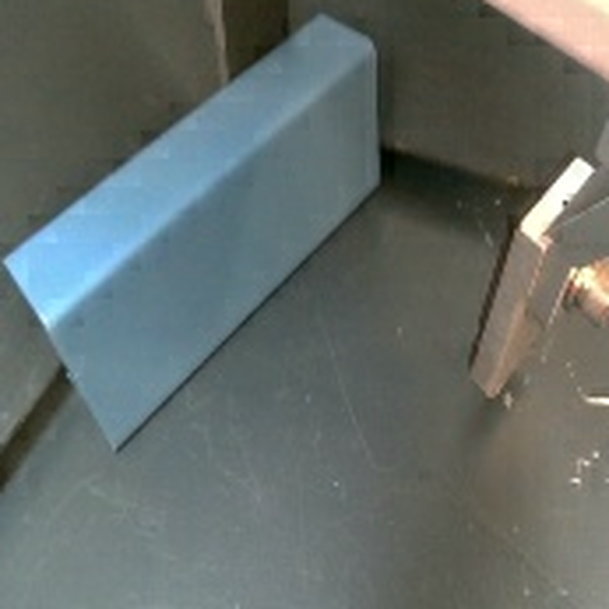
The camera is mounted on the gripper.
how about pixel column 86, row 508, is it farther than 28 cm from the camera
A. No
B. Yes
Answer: A
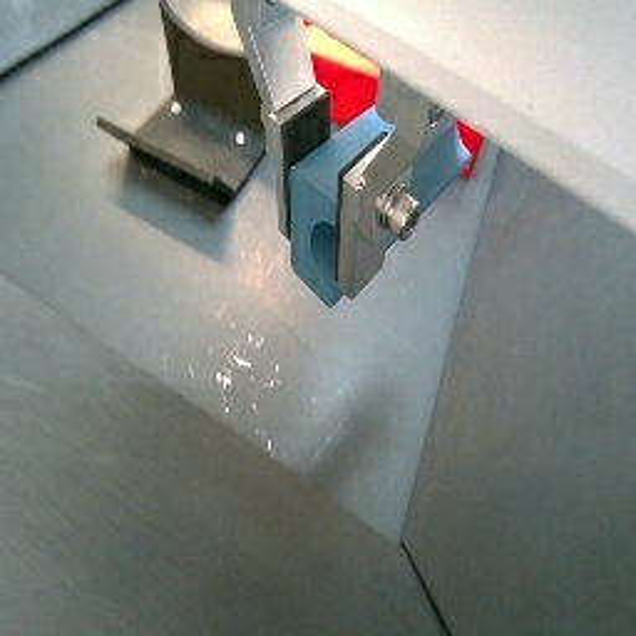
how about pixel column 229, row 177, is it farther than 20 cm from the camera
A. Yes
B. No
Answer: A
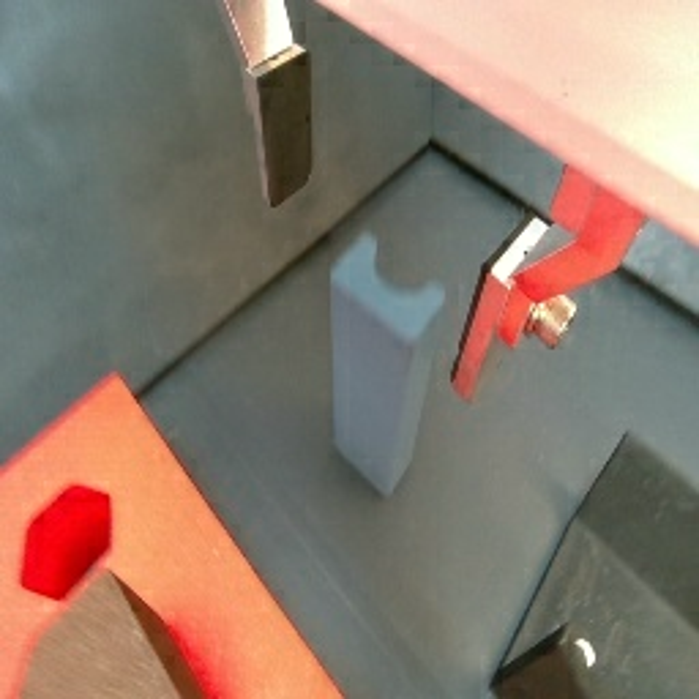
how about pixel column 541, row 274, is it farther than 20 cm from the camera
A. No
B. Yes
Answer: A
